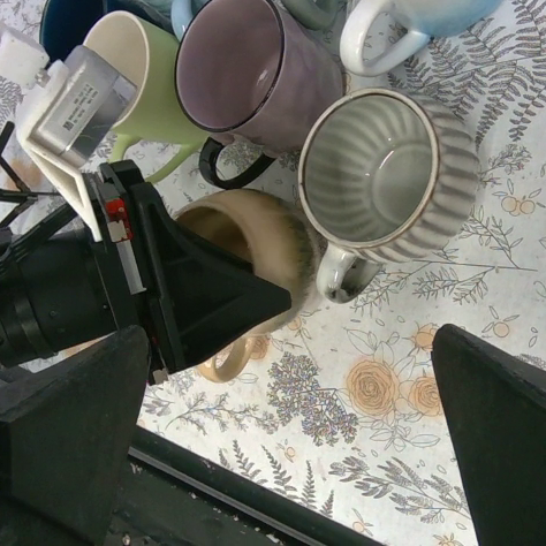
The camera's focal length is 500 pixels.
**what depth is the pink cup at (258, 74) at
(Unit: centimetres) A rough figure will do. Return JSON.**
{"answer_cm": 39}

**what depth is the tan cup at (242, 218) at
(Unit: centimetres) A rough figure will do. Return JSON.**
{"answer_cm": 30}

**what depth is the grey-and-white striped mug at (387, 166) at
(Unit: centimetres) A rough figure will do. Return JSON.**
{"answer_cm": 34}

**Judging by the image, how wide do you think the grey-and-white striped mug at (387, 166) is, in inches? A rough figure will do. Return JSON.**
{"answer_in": 4}

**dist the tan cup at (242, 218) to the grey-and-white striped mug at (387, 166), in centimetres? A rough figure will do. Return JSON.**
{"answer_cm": 11}

